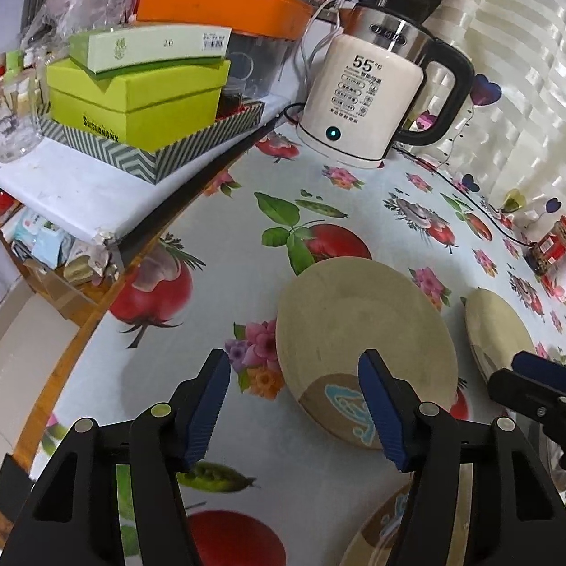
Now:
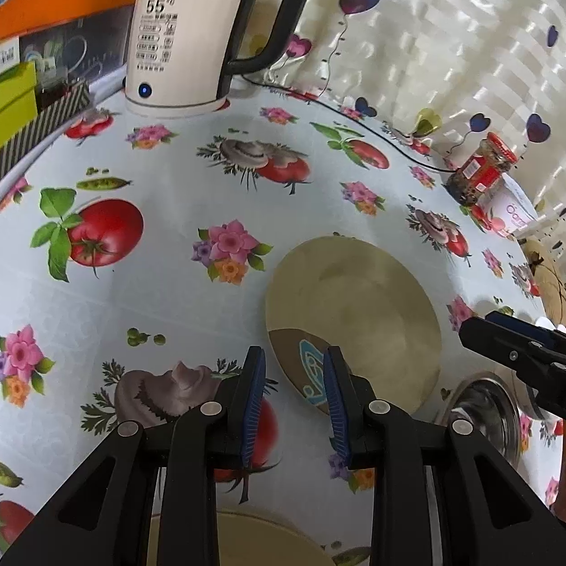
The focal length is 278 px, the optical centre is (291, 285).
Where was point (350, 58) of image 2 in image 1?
[469, 141]
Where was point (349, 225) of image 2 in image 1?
[483, 283]
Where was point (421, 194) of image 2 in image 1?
[513, 263]
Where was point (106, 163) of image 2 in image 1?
[316, 190]
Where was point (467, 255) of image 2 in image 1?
[542, 314]
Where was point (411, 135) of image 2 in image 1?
[500, 210]
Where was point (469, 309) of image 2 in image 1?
[545, 353]
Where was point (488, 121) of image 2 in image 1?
[559, 204]
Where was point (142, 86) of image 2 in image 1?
[332, 129]
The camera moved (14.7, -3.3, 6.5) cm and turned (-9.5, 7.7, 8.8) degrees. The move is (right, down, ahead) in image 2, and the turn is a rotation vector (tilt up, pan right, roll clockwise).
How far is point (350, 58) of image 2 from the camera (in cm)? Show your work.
Match in image 1: (469, 141)
Lens distortion: too large to triangulate
Depth ≈ 32.4 cm
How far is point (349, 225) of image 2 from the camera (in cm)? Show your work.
Match in image 1: (483, 283)
Lens distortion: too large to triangulate
Depth ≈ 26.1 cm
